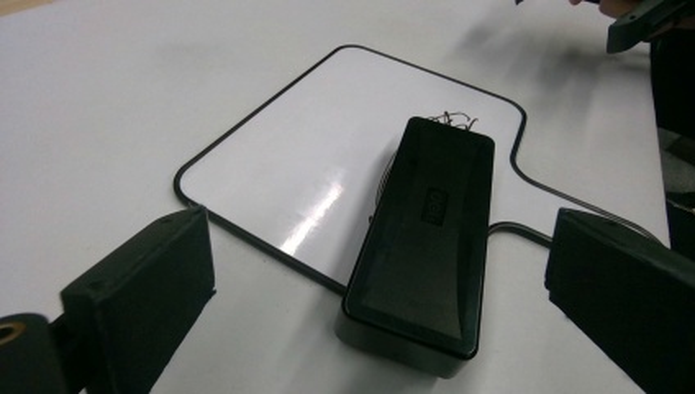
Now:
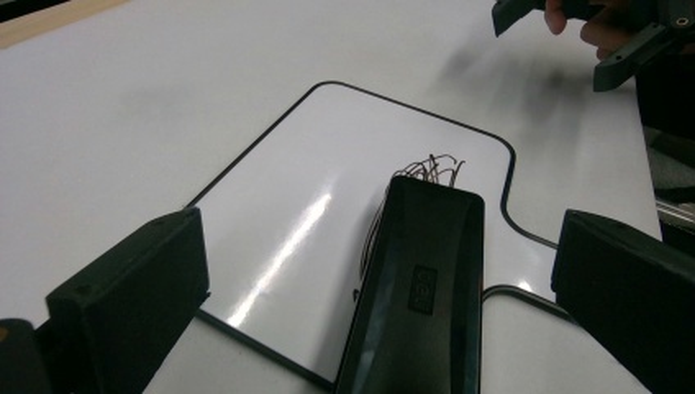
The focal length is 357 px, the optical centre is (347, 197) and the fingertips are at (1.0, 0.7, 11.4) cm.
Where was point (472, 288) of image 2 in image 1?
[480, 210]
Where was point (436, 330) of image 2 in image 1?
[445, 238]
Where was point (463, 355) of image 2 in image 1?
[468, 257]
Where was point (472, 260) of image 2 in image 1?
[482, 187]
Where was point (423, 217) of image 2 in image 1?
[437, 151]
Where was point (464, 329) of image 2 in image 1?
[471, 237]
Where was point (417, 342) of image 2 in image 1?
[427, 246]
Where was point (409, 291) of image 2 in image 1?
[422, 207]
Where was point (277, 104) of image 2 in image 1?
[301, 63]
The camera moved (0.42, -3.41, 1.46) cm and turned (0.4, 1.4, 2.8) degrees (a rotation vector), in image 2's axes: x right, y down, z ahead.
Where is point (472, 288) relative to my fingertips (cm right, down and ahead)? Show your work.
Same point in image 1: (480, 210)
Lens distortion: small
Corrected for the turn = (480, 210) rotated by (-0.4, -1.4, -2.8) degrees = (471, 206)
Parallax in y = 206 - 288 = -82 px
Pixels from centre = 206 - 197 = 9 px
Depth = (focal length * move down - pixels from centre * move ahead) / parallax = (357 * (-3.41) - 9 * 1.46) / (-82) = (-1217.37 - 13.14) / (-82) = -1230.51 / (-82) = 15.0 cm
Right of the camera = (x - centre x) * depth / focal length = (472 - 347) * 15.0 / 357 = 5.3 cm
Down from the camera = (y - centre y) * depth / focal length = (288 - 197) * 15.0 / 357 = 3.8 cm
Offset = (right, down, depth) - fingertips = (5.3, 3.8, 15.0) - (1.0, 0.7, 11.4) = (4.3, 3.1, 3.6) cm
If I closed now, would that point be between the fingertips? no
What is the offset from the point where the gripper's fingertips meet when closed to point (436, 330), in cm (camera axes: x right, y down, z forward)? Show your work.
Same point in image 1: (445, 238)
Lens distortion: small
Corrected for the turn = (445, 238) rotated by (-0.4, -1.4, -2.8) degrees = (438, 236)
Parallax in y = 236 - 330 = -94 px
Pixels from centre = 236 - 197 = 39 px
Depth = (focal length * move down - pixels from centre * move ahead) / parallax = (357 * (-3.41) - 39 * 1.46) / (-94) = (-1217.37 - 56.94) / (-94) = -1274.31 / (-94) = 13.6 cm
Right of the camera = (x - centre x) * depth / focal length = (436 - 347) * 13.6 / 357 = 3.4 cm
Down from the camera = (y - centre y) * depth / focal length = (330 - 197) * 13.6 / 357 = 5.1 cm
Offset = (right, down, depth) - fingertips = (3.4, 5.1, 13.6) - (1.0, 0.7, 11.4) = (2.4, 4.4, 2.2) cm
If I closed now, would that point be between the fingertips? no
